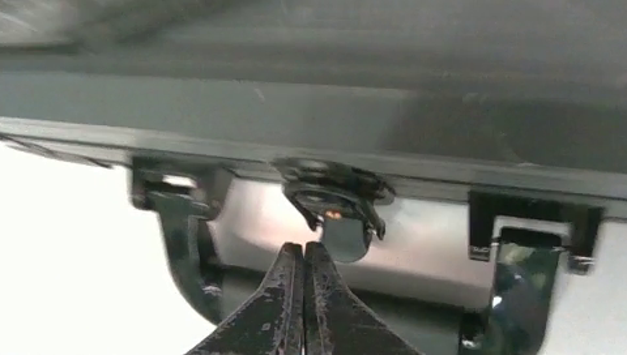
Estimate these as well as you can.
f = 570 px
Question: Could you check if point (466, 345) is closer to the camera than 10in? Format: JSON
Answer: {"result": true}

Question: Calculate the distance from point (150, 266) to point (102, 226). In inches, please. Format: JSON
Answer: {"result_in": 1.3}

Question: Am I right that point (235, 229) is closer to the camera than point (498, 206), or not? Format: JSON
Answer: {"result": false}

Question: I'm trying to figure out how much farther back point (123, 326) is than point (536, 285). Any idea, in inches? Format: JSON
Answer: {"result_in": 3.1}

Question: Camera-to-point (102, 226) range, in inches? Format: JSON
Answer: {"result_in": 10.1}

